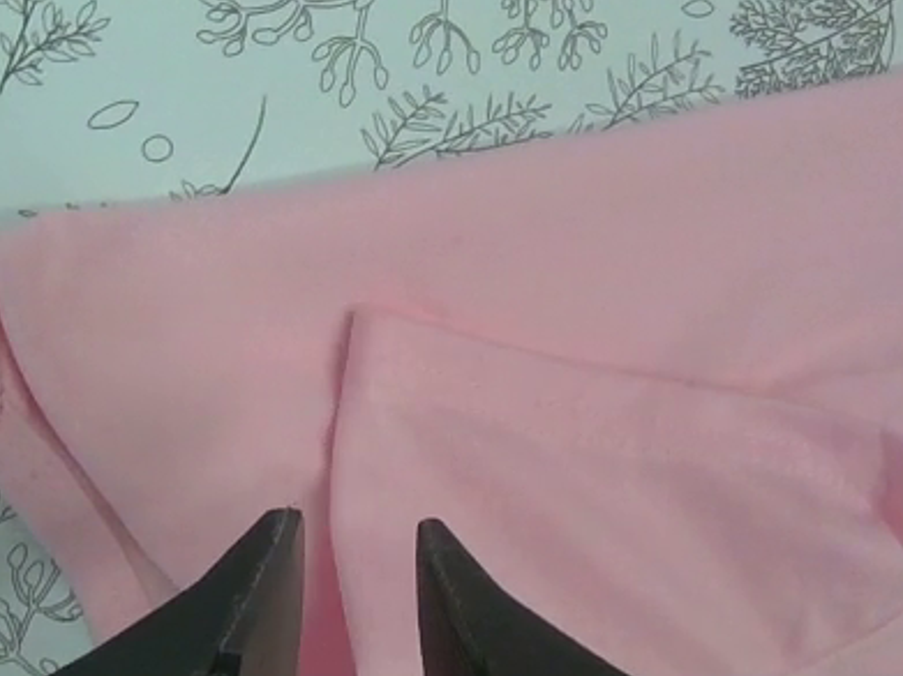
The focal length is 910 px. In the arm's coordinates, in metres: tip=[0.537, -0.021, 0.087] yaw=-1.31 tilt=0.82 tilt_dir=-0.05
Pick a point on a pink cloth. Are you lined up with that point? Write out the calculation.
Pink cloth: at (751, 379)
Spot straight below the gripper: (270, 471)
Gap right in the image: about 0.134 m
Gap up in the image: about 0.020 m
Image right, in the arm's axes = (cos(yaw), sin(yaw)) = (cos(-1.31), sin(-1.31)) = (0.258, -0.966)
Image up, in the arm's axes = (-sin(yaw), cos(yaw)) = (0.966, 0.258)
Move = gap right * image right + gap up * image up = 0.134 * (0.258, -0.966) + 0.020 * (0.966, 0.258) = (0.054, -0.124) m
New position = tip + move = (0.537, -0.021) + (0.054, -0.124) = (0.591, -0.145) m
Length of the move = sqrt(0.054^2 + (-0.124)^2) = 0.135 m
Lined up (within 0.02 m)? 0.135 >= 0.02, so no
